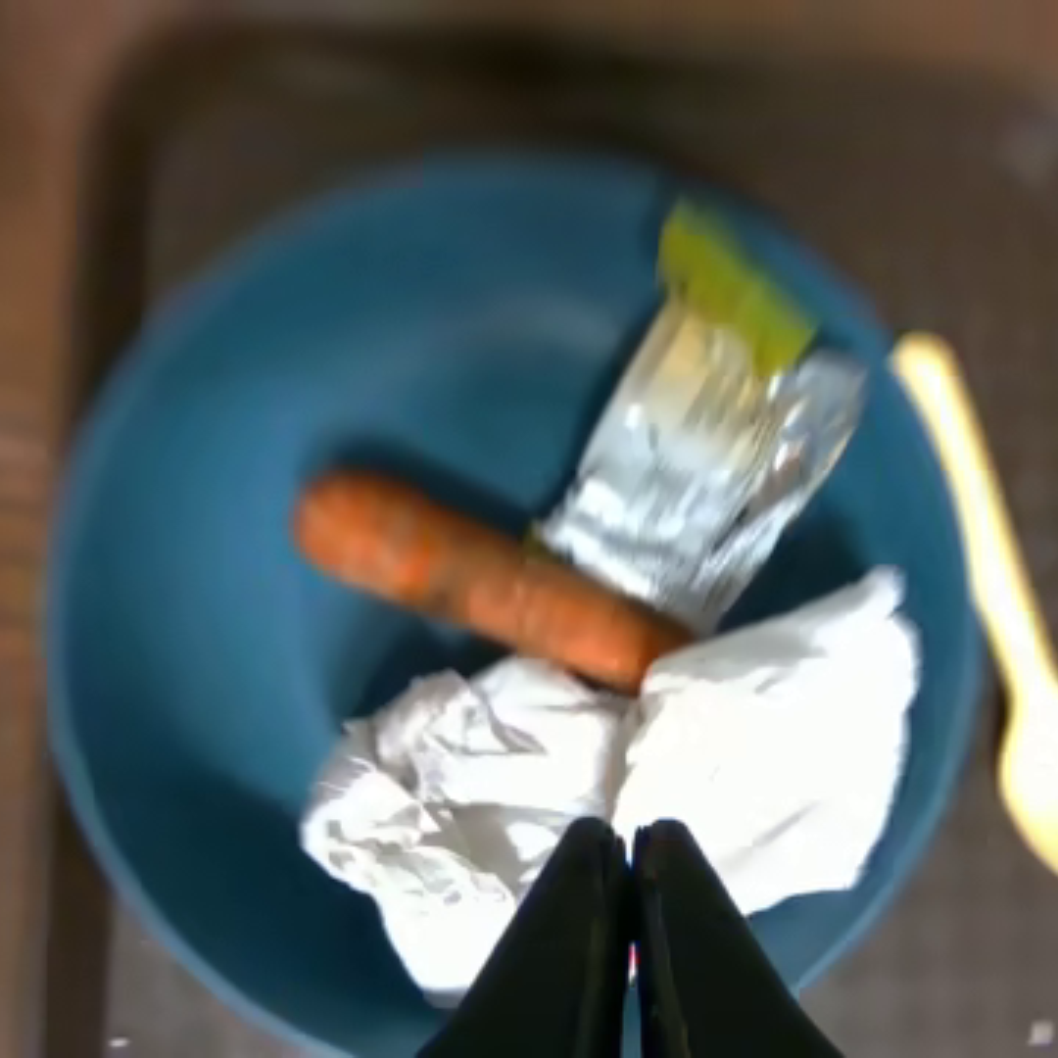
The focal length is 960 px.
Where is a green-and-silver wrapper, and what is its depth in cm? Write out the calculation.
Pixel: (697, 456)
Opposite edges: (622, 589), (779, 290)
Size in the image = √((779 − 622)² + (589 − 290)²) = 338 px
True size ≈ 8.2 cm
Depth = focal length × true size / size in the image = 960 × 8.2 / 338 = 23.3 cm
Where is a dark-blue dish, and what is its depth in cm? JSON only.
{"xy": [230, 504], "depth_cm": 22.9}
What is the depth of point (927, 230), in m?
0.289
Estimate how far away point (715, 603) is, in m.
0.248
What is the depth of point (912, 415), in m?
0.231
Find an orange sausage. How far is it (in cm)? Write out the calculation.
Pixel: (480, 574)
Opposite edges: (467, 626), (509, 539)
Size in the image = √((509 − 467)² + (626 − 539)²) = 97 px
True size ≈ 2.3 cm
Depth = focal length × true size / size in the image = 960 × 2.3 / 97 = 22.8 cm
